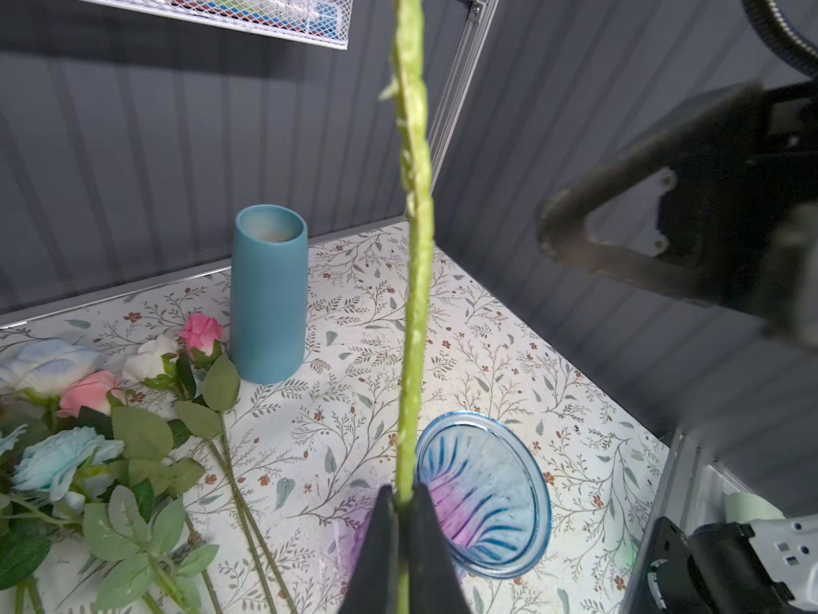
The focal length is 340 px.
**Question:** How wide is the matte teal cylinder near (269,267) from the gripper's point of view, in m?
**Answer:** Close to 0.082 metres.

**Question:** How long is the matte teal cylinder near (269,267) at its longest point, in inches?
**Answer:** 8.6 inches, roughly.

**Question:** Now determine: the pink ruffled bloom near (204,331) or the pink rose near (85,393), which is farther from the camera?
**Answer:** The pink ruffled bloom, it's more distant.

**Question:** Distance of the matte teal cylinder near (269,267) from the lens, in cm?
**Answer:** It's 35.3 centimetres away.

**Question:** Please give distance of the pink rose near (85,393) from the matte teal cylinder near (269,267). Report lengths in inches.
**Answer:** roughly 9.2 inches

